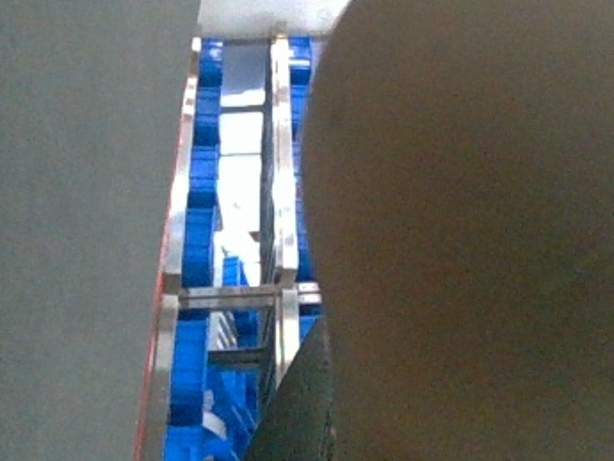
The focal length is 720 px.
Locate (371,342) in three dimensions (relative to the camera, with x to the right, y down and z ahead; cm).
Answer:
(0.6, 1.0, 6.2)

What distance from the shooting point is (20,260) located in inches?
17.32

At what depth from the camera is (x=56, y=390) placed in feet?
1.615

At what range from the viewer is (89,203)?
23.23 inches

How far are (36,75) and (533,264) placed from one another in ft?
1.585

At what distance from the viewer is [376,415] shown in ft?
0.214

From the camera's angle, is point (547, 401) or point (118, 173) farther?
point (118, 173)

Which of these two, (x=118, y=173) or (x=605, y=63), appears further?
(x=118, y=173)

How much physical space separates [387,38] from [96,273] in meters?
0.574

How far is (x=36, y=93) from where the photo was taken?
0.478 m

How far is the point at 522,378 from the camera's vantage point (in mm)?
55

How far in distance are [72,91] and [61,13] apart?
0.060 m

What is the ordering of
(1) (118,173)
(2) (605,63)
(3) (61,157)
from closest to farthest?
(2) (605,63), (3) (61,157), (1) (118,173)

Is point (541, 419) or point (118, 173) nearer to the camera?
point (541, 419)

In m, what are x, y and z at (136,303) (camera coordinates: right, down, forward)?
(-0.170, 0.071, 0.724)

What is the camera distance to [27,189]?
17.99 inches

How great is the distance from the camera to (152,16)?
85.5 cm

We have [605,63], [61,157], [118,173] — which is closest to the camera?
[605,63]

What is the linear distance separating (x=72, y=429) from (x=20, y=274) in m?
0.142

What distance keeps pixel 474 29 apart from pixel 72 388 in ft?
1.715

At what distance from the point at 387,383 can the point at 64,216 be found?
0.500 meters

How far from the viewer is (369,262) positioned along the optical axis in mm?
60

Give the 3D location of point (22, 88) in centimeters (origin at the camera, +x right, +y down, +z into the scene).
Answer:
(-18.0, -9.1, 45.3)
